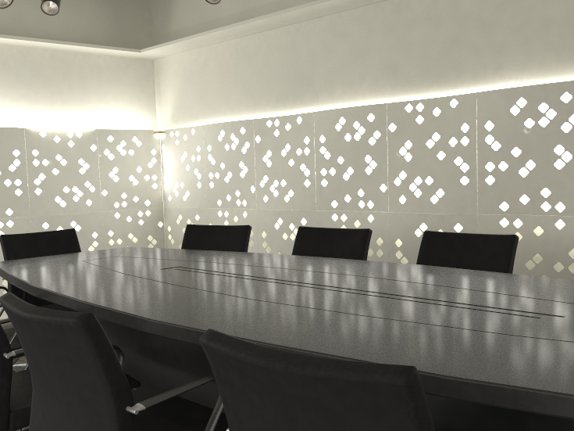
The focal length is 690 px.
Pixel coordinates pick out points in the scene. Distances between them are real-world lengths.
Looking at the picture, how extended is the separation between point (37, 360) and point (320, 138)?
10.9ft

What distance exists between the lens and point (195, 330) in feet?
5.43

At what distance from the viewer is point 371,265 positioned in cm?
266

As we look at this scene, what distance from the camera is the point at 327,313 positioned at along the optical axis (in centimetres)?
179

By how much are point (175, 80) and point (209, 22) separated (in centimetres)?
62

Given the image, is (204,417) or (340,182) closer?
(204,417)

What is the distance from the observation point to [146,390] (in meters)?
2.43

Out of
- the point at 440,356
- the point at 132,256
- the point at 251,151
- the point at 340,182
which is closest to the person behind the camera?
the point at 440,356

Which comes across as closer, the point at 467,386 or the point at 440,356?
the point at 467,386

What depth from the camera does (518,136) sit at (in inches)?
142

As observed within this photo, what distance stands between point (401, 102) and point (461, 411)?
2.83 meters

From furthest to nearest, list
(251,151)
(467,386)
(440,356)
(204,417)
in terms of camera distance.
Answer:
(251,151) → (204,417) → (440,356) → (467,386)

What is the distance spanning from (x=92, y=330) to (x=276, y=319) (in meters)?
0.51

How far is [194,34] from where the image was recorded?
5561mm

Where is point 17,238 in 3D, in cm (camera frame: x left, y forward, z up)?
(139, 353, -12)

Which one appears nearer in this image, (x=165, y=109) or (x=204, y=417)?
(x=204, y=417)

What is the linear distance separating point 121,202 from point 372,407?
4.91 meters

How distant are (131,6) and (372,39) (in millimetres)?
2466

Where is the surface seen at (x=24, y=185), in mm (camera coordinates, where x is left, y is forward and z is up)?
(1933, 5052, 219)

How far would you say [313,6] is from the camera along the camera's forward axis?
430cm

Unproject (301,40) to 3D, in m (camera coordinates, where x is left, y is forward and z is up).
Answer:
(-0.09, 4.74, 1.18)

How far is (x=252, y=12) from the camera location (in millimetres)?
5064

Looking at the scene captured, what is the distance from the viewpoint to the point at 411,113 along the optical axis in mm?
4085
